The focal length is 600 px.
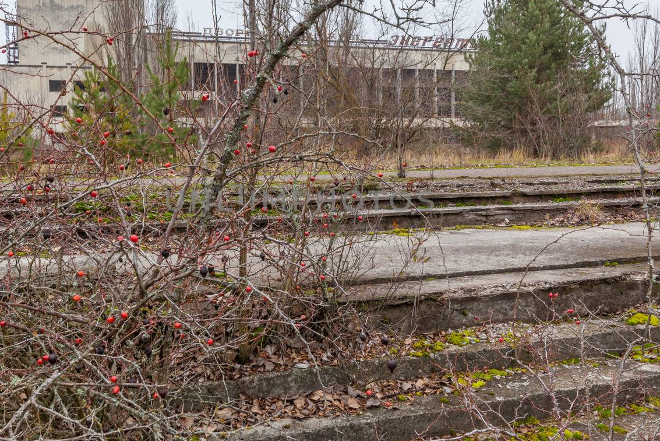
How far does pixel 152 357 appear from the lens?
2.74m

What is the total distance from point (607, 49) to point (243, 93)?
1.48 meters

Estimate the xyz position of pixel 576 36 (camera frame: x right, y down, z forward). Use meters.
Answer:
(7.02, -5.25, 17.24)

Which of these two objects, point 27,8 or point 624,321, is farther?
point 27,8

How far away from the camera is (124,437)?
2641 millimetres

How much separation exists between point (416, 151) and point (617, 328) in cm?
1208

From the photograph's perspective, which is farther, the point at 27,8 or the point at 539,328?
the point at 27,8

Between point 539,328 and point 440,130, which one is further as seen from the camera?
point 440,130

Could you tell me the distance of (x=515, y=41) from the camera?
17.7 metres

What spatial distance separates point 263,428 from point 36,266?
6.17 ft

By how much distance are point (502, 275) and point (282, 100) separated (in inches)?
87.0

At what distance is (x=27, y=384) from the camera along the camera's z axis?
226 centimetres

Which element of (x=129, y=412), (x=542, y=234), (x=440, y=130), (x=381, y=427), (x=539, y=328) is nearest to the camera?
(x=129, y=412)

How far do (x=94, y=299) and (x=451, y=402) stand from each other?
2085 mm

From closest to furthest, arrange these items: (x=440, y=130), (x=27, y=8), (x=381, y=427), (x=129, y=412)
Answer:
(x=129, y=412), (x=381, y=427), (x=440, y=130), (x=27, y=8)

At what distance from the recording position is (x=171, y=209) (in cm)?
475

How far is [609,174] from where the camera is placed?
35.5 ft

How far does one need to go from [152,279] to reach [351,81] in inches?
466

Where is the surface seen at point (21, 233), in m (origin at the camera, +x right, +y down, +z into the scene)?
(-1.31, 0.05, 2.47)

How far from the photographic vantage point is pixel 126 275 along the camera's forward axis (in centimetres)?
284

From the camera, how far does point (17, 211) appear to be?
323 cm

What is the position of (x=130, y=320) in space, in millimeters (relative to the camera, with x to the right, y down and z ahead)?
(-844, 421, 2495)

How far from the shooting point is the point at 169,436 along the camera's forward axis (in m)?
2.82
